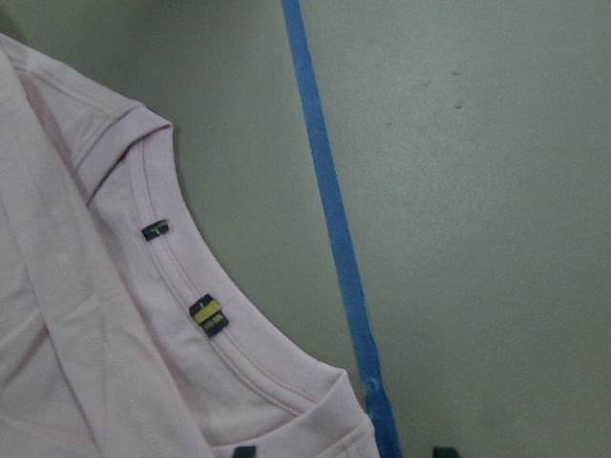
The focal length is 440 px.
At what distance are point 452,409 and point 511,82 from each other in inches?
6.53

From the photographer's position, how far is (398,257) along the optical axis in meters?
0.202

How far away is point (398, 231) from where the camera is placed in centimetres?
20.6

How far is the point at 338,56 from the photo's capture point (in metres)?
0.243

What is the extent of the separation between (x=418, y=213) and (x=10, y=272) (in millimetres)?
197

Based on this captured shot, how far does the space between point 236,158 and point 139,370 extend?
109 millimetres

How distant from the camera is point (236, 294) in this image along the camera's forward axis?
0.199m

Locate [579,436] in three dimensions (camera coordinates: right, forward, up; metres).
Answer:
(0.107, 0.172, -0.082)

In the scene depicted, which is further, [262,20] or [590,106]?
[262,20]

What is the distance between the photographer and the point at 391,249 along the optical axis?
0.203 m

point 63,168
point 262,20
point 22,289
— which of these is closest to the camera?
point 22,289

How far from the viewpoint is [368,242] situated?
0.673 ft

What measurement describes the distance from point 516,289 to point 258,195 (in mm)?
126

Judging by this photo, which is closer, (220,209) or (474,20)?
(220,209)

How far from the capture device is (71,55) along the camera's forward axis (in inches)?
10.06

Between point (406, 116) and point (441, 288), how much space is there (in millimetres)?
90

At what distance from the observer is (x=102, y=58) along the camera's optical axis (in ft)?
0.831

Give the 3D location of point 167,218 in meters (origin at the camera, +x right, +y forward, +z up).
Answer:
(-0.068, 0.215, 0.005)

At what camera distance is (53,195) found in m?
0.223

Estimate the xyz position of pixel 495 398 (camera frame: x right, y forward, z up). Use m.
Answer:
(0.077, 0.179, -0.069)

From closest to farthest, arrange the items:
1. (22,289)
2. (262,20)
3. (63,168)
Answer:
(22,289) → (63,168) → (262,20)

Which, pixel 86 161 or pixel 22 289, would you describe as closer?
pixel 22 289

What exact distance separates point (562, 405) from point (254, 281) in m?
0.137
